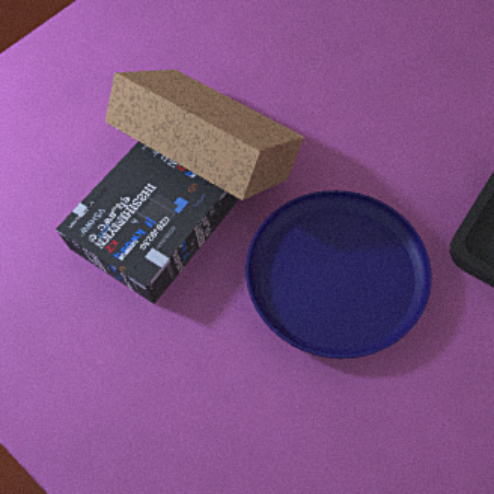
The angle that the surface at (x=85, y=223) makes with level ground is 0 degrees.
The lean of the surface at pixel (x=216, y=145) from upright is 38 degrees.
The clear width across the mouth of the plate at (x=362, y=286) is 12.8cm.
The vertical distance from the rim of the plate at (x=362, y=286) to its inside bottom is 1.0cm.
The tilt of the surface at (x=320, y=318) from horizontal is 0 degrees.
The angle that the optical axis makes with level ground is 62 degrees.
